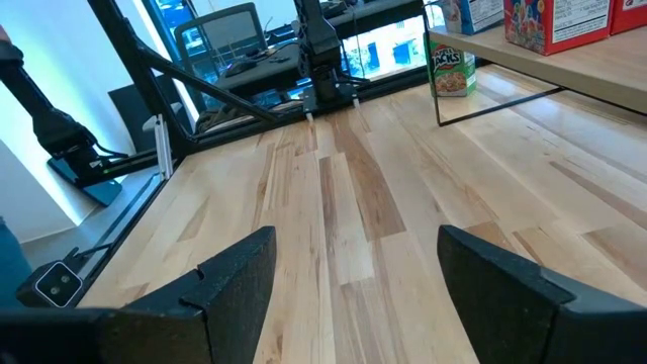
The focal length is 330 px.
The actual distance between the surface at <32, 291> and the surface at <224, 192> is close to 265 millimetres.
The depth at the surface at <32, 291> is 358 millimetres.
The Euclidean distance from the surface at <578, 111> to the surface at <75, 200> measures 3592 millimetres.
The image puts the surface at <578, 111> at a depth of 445 millimetres.
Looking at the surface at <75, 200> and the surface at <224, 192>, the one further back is the surface at <75, 200>.
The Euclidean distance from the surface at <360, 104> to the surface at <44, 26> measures 3676 millimetres.
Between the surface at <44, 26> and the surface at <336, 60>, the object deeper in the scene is the surface at <44, 26>.
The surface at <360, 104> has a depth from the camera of 726 millimetres.
